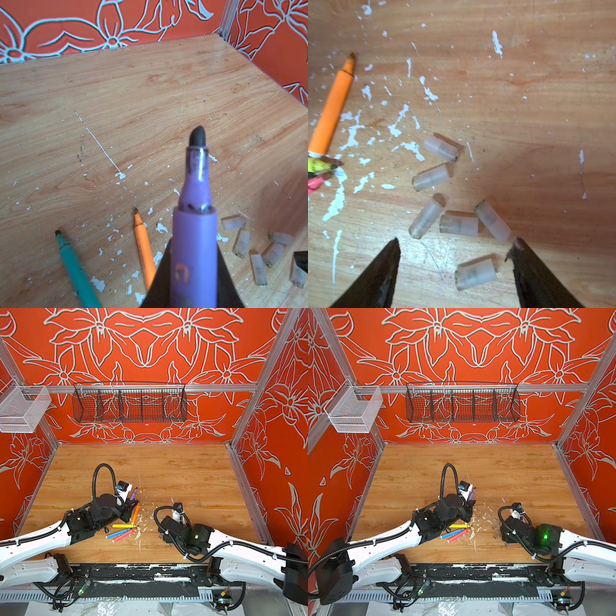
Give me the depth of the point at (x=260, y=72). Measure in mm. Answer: around 515 mm
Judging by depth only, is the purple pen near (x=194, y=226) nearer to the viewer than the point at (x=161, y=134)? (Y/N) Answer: Y
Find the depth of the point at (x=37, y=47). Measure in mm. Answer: around 486 mm
